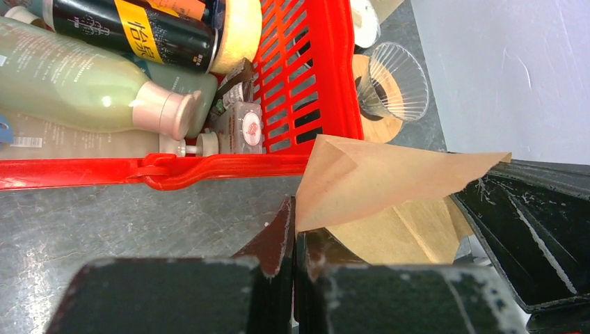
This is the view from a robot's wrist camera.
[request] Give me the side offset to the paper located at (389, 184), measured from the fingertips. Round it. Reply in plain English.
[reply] 0.04 metres right, roughly.
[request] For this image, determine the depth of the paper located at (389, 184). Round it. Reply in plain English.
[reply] The depth is 0.13 metres.
